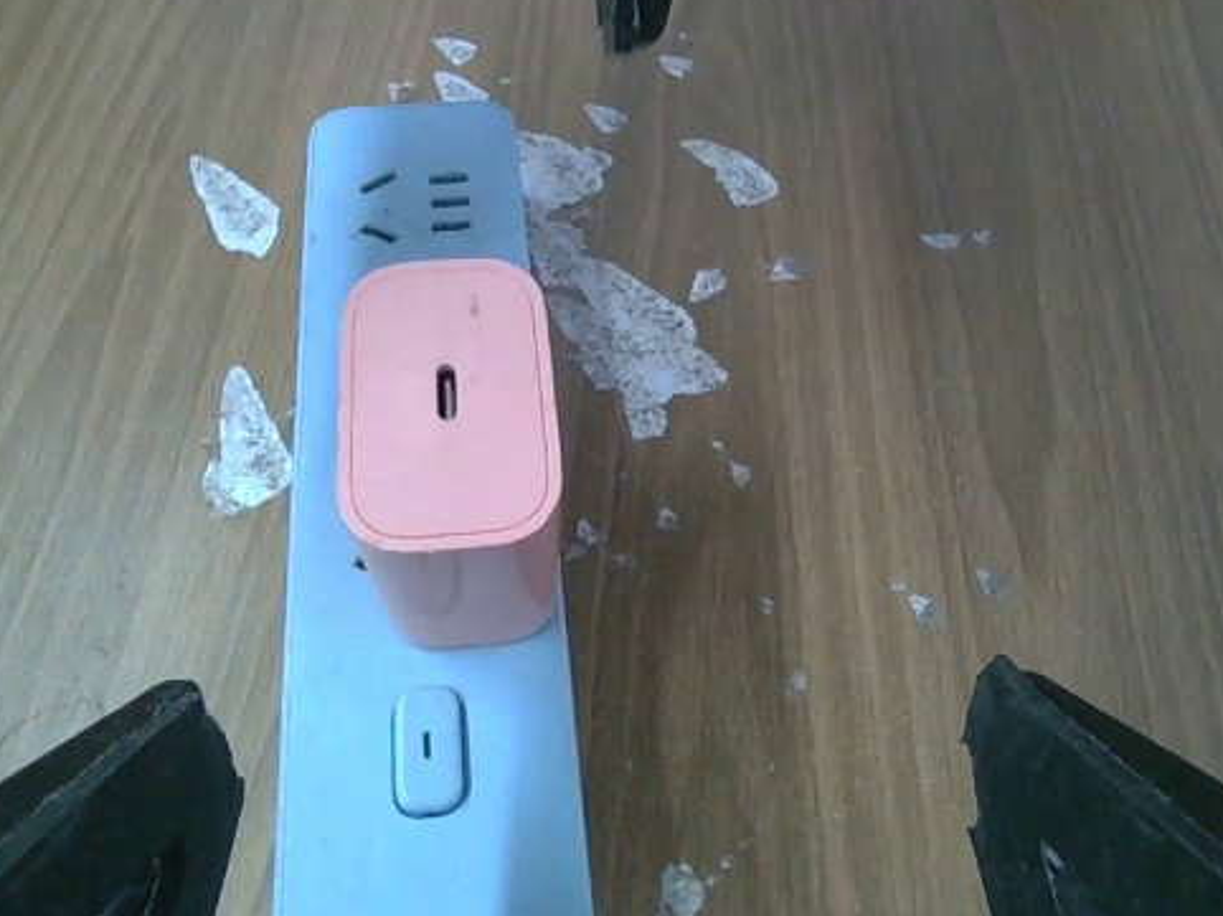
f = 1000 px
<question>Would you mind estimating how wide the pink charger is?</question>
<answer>roughly 0.027 meters</answer>
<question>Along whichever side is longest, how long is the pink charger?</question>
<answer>roughly 0.056 meters</answer>
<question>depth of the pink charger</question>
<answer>roughly 0.128 meters</answer>
